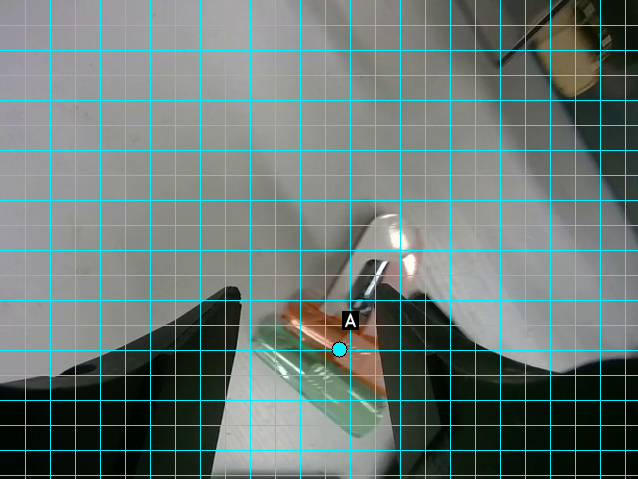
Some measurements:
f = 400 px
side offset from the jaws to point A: Right 0.015 m
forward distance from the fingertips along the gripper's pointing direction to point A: 0.013 m
